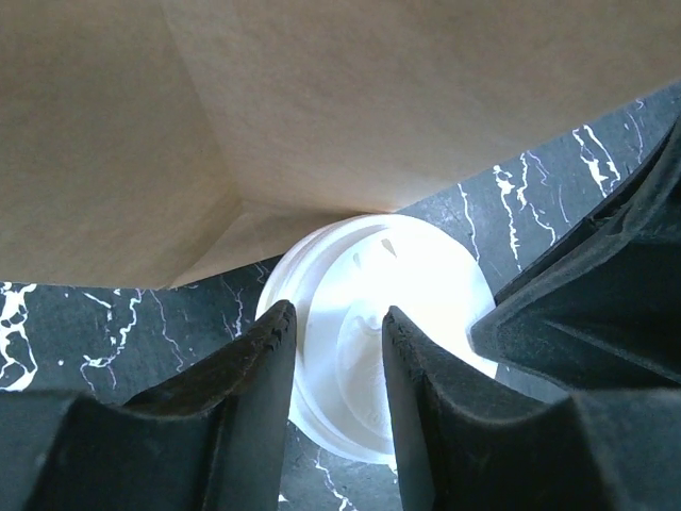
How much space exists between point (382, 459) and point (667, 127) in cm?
31.0

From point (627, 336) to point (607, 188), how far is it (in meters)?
0.231

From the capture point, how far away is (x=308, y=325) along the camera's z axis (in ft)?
0.493

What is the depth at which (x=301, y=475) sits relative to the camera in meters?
0.272

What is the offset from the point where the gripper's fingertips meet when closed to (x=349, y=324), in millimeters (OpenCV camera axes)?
(4, 4, 6)

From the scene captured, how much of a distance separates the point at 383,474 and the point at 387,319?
0.599 feet

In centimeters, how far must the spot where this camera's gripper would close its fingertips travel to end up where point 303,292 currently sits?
1.4

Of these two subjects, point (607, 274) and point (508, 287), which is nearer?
point (607, 274)

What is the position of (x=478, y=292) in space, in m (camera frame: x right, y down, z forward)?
(0.051, 0.014, 0.169)

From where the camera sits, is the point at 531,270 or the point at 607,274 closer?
the point at 607,274

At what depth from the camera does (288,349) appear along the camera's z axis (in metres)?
0.130

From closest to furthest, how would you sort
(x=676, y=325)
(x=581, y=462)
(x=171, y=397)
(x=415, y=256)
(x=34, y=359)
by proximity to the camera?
(x=581, y=462) → (x=171, y=397) → (x=676, y=325) → (x=415, y=256) → (x=34, y=359)

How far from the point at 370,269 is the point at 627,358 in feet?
0.261

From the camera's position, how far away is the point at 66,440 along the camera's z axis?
33mm

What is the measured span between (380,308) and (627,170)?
0.816 feet

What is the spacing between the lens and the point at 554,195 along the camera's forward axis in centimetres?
30.4

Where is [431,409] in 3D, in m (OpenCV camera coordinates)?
(0.014, 0.023, 0.070)

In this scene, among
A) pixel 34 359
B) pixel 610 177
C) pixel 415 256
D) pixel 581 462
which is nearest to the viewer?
pixel 581 462

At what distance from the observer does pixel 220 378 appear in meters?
0.085

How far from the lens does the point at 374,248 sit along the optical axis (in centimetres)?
16.0

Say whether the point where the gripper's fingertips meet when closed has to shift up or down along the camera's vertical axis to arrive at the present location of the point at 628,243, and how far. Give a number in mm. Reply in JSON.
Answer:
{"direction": "up", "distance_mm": 22}

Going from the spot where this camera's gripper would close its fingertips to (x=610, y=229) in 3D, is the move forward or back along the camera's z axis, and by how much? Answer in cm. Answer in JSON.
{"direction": "back", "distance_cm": 4.5}

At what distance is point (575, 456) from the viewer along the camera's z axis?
0.033 metres

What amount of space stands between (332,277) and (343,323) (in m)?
0.016

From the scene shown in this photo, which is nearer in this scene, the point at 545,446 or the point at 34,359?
the point at 545,446

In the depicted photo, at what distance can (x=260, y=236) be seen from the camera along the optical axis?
0.270 metres

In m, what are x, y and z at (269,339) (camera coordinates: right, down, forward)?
(-0.017, 0.020, 0.109)
